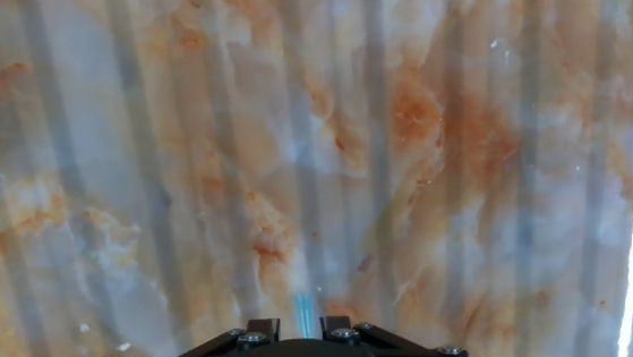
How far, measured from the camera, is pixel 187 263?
0.918 feet

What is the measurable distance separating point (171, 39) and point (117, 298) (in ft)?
0.472

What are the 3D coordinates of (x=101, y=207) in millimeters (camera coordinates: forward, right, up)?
(266, -113, -15)

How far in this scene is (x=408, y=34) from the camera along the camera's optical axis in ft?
0.848

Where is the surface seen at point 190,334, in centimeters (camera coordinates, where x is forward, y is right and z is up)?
(29.2, -7.3, -9.0)

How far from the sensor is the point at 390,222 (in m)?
0.285

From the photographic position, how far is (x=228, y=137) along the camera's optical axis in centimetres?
26.3

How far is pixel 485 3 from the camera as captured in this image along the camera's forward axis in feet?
0.848

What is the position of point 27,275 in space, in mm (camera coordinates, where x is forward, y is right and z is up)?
(272, -156, -53)

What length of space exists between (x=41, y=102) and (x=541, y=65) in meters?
0.252

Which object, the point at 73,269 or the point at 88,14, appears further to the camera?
the point at 73,269

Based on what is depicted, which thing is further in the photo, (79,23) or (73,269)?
(73,269)

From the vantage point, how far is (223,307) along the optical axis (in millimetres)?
289

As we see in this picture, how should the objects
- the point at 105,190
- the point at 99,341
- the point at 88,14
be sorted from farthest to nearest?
the point at 99,341
the point at 105,190
the point at 88,14

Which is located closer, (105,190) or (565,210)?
(105,190)

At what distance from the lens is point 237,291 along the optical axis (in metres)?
0.287

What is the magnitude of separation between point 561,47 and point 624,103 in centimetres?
4.9

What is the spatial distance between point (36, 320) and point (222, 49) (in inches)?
7.14

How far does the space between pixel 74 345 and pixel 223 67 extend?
0.178 m

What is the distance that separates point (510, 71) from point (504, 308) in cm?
13.9

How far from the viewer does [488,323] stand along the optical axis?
309 mm

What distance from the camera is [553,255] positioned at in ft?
0.987

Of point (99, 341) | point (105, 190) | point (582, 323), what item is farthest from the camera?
point (582, 323)
